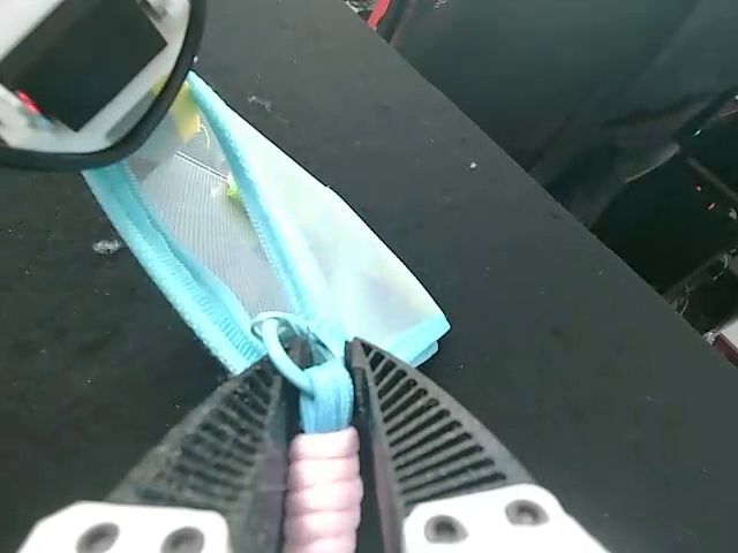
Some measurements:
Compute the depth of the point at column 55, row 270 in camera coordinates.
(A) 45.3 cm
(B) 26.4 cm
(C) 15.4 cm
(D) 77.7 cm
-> (B) 26.4 cm
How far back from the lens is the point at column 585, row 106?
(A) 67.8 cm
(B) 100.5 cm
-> (A) 67.8 cm
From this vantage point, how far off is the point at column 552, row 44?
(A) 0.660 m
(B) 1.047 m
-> (A) 0.660 m
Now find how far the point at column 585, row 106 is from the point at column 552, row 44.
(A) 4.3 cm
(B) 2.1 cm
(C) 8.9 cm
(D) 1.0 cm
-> (C) 8.9 cm
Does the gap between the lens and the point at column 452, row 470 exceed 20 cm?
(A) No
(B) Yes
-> (A) No
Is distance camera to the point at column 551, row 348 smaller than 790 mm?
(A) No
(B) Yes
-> (B) Yes
